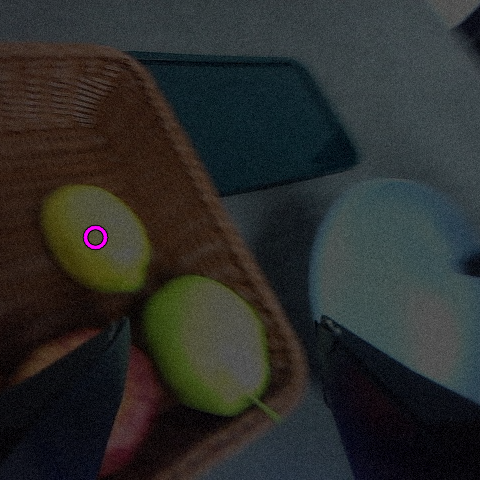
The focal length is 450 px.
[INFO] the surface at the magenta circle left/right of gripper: left
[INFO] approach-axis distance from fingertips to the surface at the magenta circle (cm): 14.6
